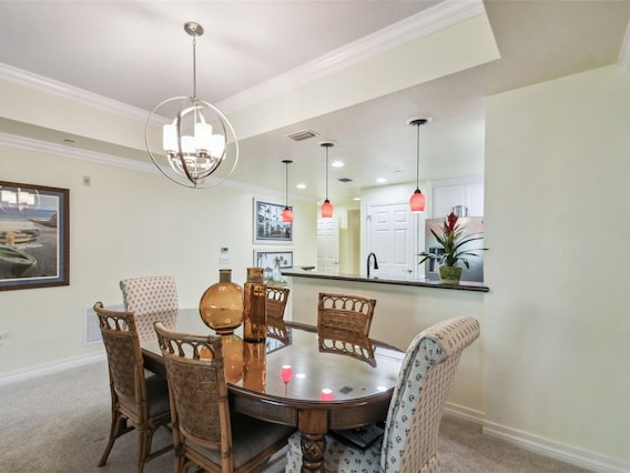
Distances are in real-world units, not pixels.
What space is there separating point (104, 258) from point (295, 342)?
9.74 ft

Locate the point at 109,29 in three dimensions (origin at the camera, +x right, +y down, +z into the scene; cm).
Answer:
(-141, -142, 208)

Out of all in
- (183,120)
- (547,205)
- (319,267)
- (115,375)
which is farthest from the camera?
(319,267)

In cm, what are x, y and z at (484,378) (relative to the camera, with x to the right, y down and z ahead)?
(128, 107, 242)

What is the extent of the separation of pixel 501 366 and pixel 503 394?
19cm

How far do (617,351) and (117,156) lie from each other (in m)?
4.83

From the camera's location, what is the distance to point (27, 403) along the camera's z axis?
259 cm

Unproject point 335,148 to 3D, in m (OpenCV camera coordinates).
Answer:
(0.22, -0.97, 3.43)

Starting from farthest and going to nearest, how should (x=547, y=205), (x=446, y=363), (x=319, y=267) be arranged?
(x=319, y=267), (x=547, y=205), (x=446, y=363)

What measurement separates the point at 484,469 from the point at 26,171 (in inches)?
184

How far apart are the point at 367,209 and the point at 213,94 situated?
3.56 m

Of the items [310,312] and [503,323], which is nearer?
[503,323]

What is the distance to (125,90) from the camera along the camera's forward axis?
2882 millimetres

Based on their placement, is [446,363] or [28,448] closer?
[446,363]

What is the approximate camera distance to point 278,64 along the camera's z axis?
8.39ft

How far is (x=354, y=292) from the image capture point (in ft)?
10.7

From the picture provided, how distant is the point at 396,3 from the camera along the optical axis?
6.34 feet

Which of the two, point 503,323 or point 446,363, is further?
point 503,323

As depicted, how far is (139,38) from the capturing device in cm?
217

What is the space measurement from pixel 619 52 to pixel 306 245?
5619 mm

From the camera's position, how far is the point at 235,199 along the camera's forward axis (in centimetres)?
539

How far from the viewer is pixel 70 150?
336 cm

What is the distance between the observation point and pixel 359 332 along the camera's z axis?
2.22 meters
